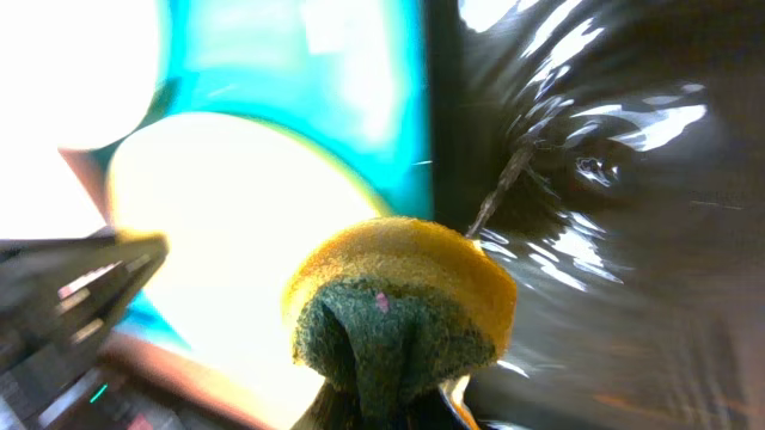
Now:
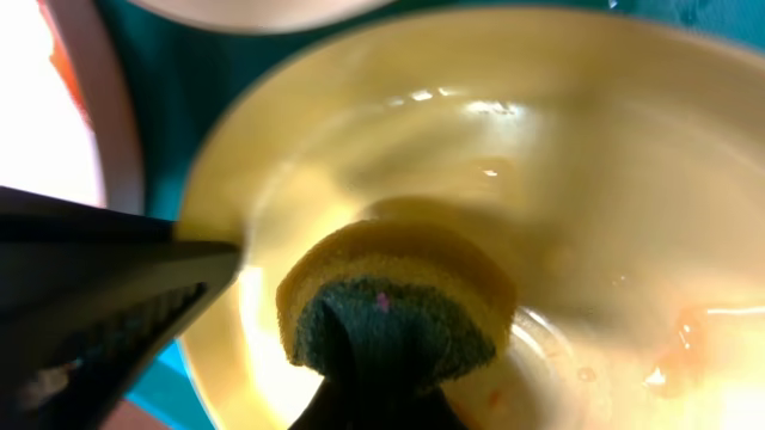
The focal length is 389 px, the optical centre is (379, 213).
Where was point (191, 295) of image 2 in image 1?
[138, 270]
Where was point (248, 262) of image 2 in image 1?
[169, 244]
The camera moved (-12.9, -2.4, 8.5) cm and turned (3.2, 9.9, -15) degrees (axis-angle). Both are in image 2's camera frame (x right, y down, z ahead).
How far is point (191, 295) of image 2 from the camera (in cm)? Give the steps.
In image 1: (138, 270)
Lens distortion: small
Corrected for the turn = (138, 270) rotated by (-3.2, -9.9, 15) degrees = (20, 218)
Shift in x = 20 - 191 = -171 px
Pixels from centre = 20 - 379 = -359 px
Depth = (focal length * move right - pixels from centre * move ahead) / shift = (389 * (-12.9) - (-359) * 8.5) / (-171) = (-5018.1 - (-3051.5)) / (-171) = -1966.6 / (-171) = 11.5 cm
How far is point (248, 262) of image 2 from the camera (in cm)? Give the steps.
In image 1: (169, 244)
Lens distortion: small
Corrected for the turn = (169, 244) rotated by (-3.2, -9.9, 15) degrees = (68, 199)
Shift in x = 68 - 248 = -180 px
Pixels from centre = 68 - 379 = -311 px
Depth = (focal length * move right - pixels from centre * move ahead) / shift = (389 * (-12.9) - (-311) * 8.5) / (-180) = (-5018.1 - (-2643.5)) / (-180) = -2374.6 / (-180) = 13.2 cm
